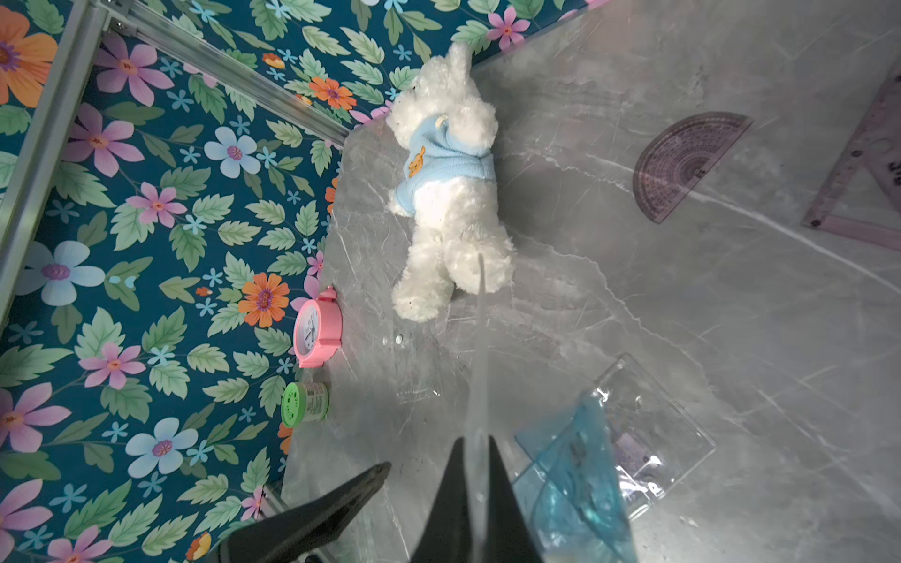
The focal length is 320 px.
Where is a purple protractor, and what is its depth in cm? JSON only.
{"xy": [682, 167], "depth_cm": 28.0}
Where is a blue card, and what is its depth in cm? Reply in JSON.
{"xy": [580, 468], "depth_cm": 28.7}
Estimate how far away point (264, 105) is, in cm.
64.1
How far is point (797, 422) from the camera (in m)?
0.210
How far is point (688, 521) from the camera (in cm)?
23.5
